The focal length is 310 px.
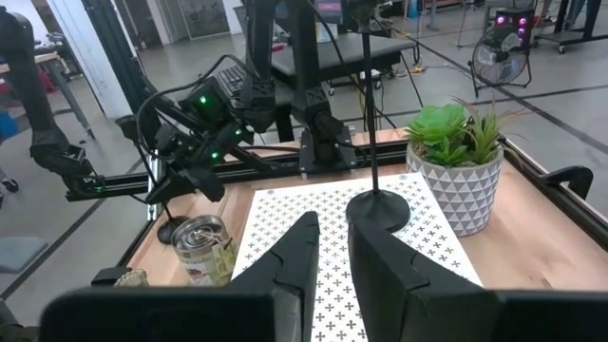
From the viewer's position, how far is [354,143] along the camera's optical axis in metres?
0.78

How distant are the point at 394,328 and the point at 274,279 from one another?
0.03 meters

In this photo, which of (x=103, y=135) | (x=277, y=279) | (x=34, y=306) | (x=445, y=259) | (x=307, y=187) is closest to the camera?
(x=277, y=279)

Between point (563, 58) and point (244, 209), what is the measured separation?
15.924 feet

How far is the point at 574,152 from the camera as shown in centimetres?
212.0

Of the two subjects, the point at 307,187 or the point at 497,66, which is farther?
the point at 497,66

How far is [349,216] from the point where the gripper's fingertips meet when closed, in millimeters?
229

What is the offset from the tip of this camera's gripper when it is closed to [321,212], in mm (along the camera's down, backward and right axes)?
(27, -247, 9)

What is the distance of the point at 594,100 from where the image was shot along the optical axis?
2752 mm

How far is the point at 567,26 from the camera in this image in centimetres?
425.1

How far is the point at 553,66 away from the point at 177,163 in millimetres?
4564

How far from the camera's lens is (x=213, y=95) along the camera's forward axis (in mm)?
528

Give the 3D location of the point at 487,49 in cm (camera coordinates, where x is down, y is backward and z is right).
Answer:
(-133.5, -333.9, 199.4)

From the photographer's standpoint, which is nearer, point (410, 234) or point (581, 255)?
point (410, 234)

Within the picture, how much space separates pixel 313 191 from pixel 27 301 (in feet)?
7.01

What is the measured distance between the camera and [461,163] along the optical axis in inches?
16.79

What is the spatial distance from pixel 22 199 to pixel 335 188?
352.0 centimetres

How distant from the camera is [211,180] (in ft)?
1.69

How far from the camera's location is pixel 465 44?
14.611 feet

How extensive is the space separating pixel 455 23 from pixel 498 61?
239.0cm

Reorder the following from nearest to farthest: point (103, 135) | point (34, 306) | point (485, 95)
point (34, 306) → point (485, 95) → point (103, 135)

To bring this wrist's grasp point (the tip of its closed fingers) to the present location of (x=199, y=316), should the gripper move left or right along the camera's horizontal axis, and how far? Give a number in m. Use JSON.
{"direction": "left", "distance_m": 0.023}

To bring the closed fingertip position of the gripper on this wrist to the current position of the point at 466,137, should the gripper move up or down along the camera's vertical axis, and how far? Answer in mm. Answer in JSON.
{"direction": "up", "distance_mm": 68}

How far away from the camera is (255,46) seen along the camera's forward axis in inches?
20.19

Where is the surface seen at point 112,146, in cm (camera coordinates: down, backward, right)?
(-28.8, -342.4, -213.8)

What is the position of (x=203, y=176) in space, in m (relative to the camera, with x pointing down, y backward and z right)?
(0.006, -0.513, -0.167)

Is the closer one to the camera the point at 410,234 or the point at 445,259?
the point at 445,259
